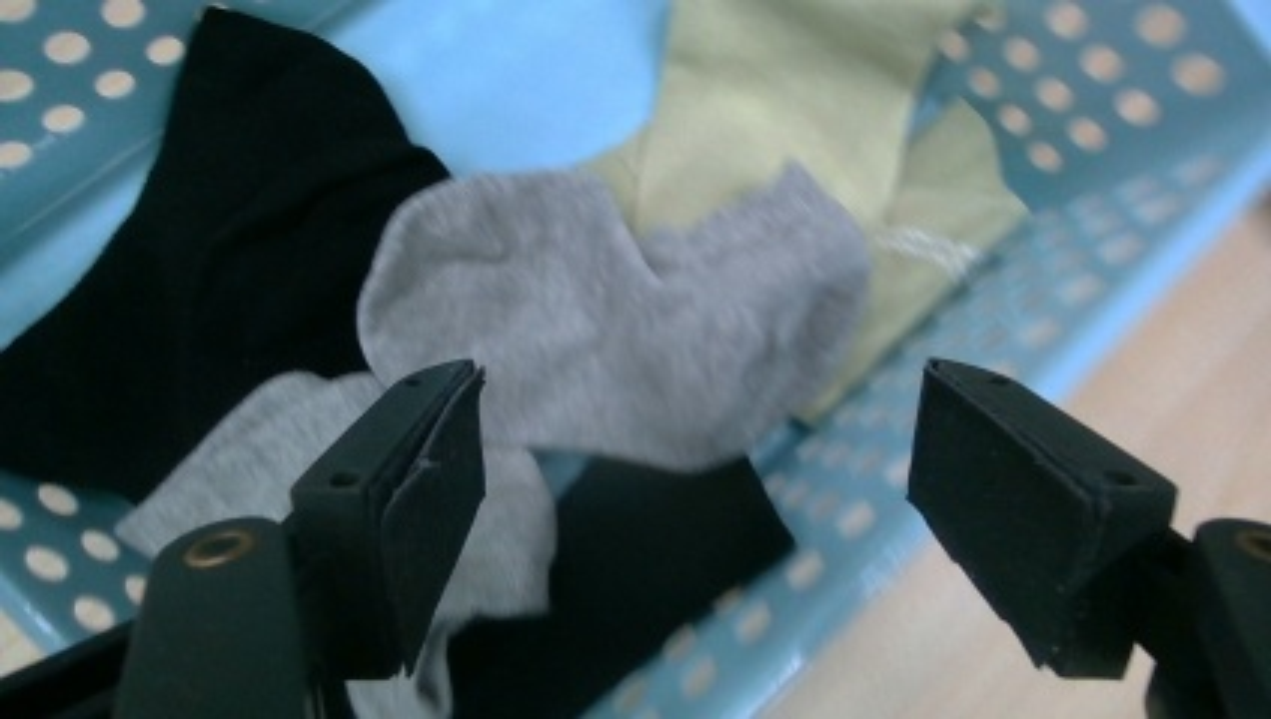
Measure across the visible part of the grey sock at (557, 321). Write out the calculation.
True span ≈ 13.5 cm
Edges: (361, 324), (855, 317)
Span in the image = √((855 − 361)² + (324 − 317)²) = 494 px
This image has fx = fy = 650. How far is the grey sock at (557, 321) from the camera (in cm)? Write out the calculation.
Depth = focal length × true span / span in the image = 650 × 13.5 / 494 = 17.8 cm
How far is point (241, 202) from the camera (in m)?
0.17
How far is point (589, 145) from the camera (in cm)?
20.2
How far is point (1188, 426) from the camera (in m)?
0.23
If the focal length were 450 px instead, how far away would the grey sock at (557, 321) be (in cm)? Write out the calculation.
Depth = focal length × true span / span in the image = 450 × 13.5 / 494 = 12.3 cm
